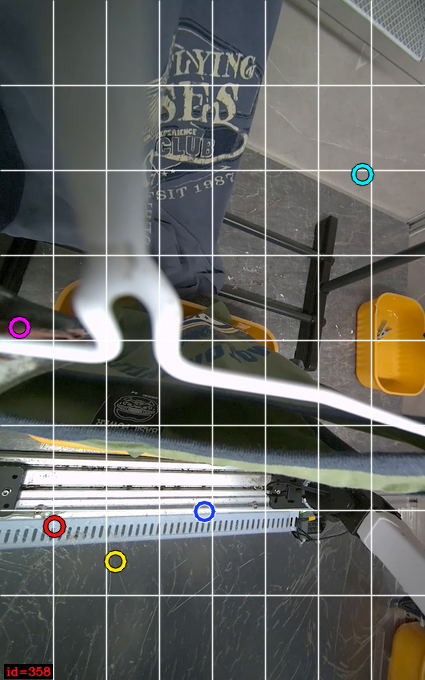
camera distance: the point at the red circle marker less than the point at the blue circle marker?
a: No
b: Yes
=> b
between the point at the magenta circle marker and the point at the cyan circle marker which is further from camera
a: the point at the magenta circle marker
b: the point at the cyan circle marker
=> b
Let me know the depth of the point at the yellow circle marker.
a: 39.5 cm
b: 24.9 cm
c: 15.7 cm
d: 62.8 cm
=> a
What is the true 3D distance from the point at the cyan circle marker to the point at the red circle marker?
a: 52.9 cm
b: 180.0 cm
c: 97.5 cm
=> c
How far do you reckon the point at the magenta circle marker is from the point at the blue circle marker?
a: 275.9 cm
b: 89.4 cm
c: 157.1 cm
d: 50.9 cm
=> d
